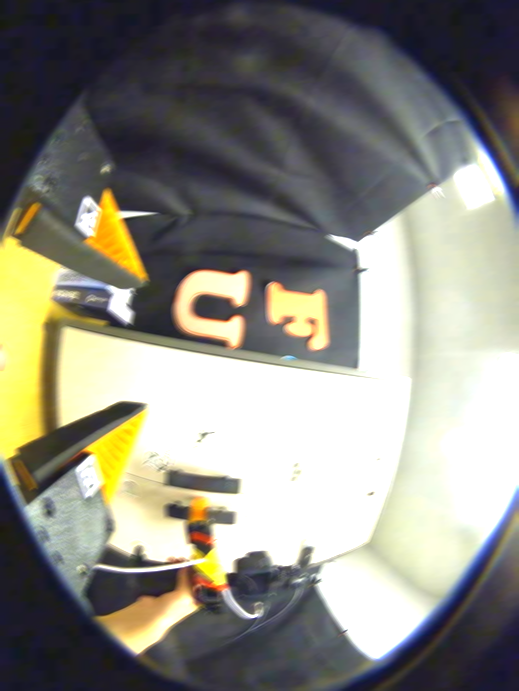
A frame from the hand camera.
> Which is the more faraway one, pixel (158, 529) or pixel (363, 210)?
pixel (363, 210)
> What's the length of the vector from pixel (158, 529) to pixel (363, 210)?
133.6 cm
